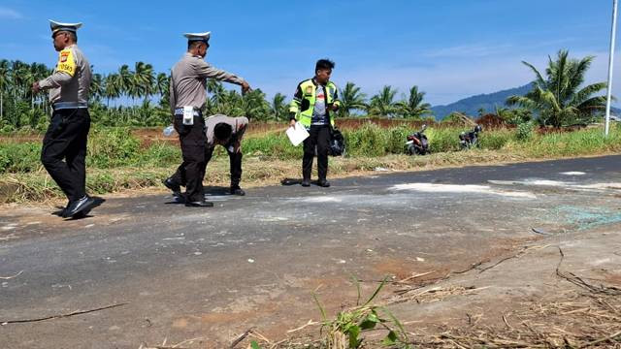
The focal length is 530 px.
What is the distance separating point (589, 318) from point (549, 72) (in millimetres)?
38253

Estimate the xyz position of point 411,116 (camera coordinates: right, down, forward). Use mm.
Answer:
(9917, -5647, 52188)

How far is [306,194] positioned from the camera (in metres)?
7.08

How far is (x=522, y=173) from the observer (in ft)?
34.0

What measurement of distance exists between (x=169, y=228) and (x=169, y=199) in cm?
190

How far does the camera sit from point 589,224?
16.8ft

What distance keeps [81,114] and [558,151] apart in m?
14.7

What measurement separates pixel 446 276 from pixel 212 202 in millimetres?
3505

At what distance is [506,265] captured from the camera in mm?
3469

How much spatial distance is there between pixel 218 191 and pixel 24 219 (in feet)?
8.46

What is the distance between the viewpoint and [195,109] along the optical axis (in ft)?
19.4

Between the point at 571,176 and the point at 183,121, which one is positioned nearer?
the point at 183,121

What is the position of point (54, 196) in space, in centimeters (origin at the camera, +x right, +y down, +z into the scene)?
(-311, 27, 648)

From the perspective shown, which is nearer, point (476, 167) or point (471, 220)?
point (471, 220)

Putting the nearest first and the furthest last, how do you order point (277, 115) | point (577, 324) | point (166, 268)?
point (577, 324)
point (166, 268)
point (277, 115)

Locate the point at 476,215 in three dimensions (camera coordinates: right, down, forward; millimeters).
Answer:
(1707, 423, 5473)

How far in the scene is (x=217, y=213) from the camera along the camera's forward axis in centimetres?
546

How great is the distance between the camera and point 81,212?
17.1 feet

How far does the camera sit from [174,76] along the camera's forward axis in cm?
593

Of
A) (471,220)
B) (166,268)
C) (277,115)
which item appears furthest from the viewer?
(277,115)

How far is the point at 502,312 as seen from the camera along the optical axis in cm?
240

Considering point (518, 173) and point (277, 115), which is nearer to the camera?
point (518, 173)

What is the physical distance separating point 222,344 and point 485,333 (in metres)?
1.14
